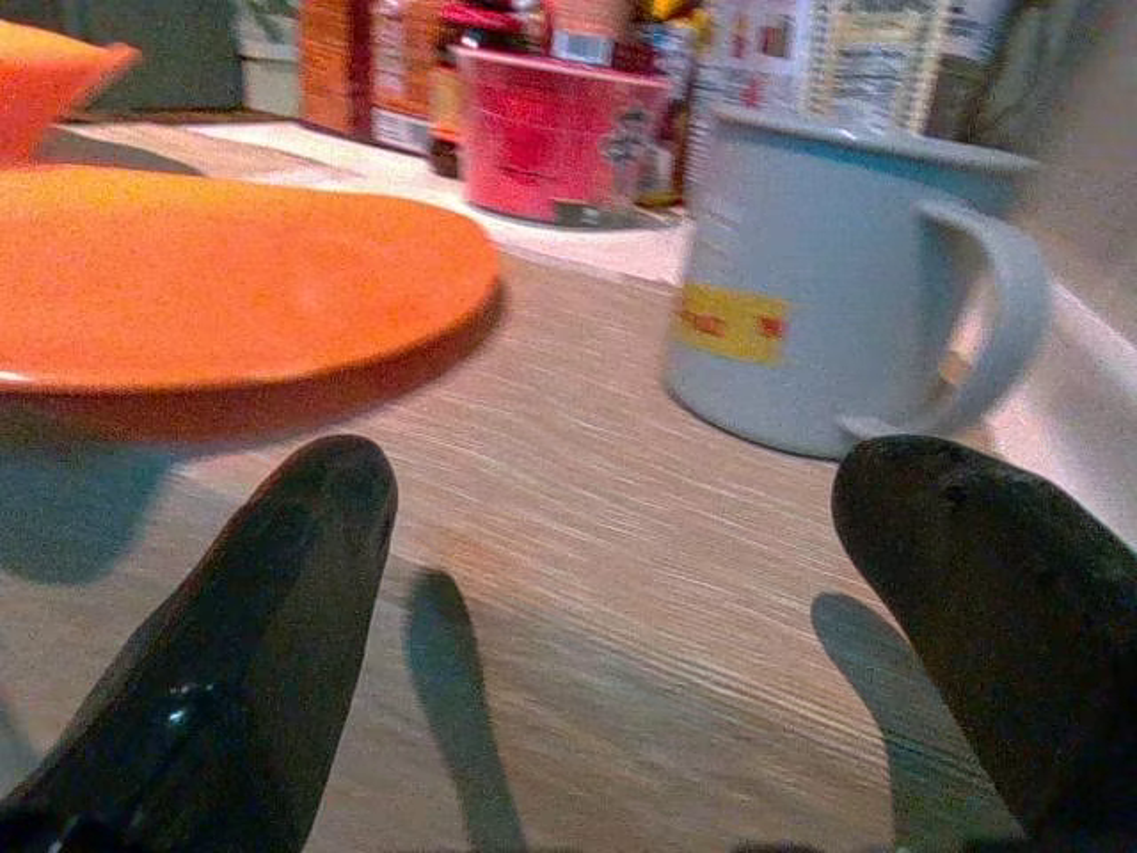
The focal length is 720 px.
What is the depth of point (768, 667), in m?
0.122
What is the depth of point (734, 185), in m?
0.179
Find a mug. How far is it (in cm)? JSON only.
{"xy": [835, 286], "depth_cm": 17.1}
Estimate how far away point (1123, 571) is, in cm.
6.4
